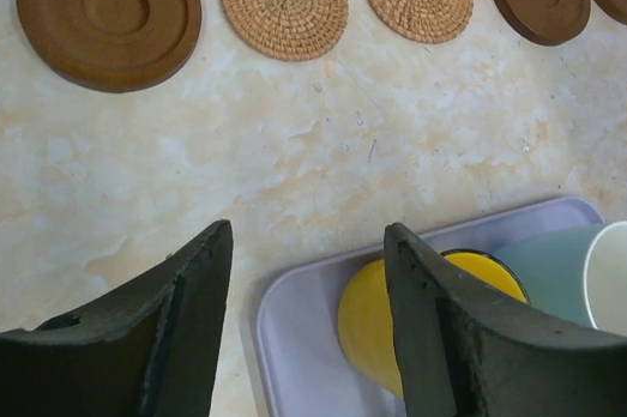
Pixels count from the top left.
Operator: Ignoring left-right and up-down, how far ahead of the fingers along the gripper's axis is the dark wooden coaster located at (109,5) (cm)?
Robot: 19.0
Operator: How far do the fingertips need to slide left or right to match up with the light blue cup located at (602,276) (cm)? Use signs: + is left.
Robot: -19.4
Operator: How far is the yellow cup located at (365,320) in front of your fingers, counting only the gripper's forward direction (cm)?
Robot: 2.5
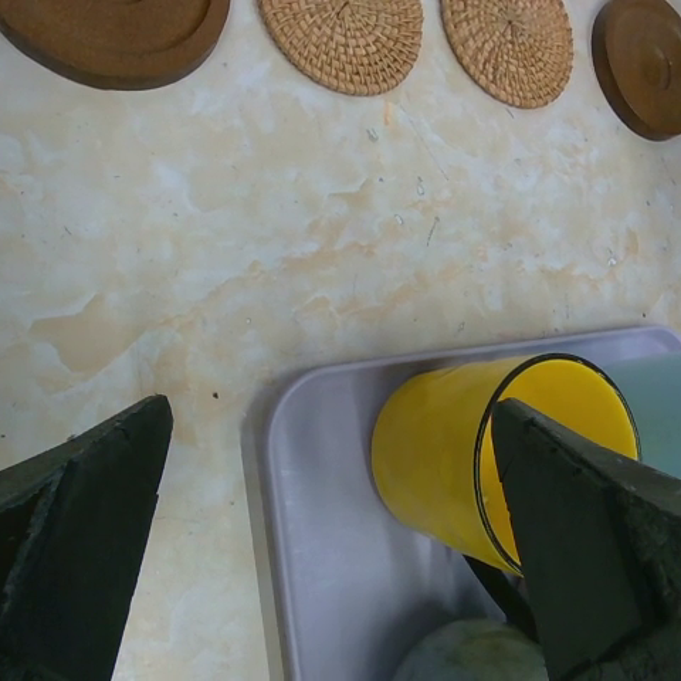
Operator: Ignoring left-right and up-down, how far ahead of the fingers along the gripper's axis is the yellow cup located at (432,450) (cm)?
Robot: 2.7
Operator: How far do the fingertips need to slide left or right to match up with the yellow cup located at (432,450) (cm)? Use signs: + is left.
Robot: -4.0
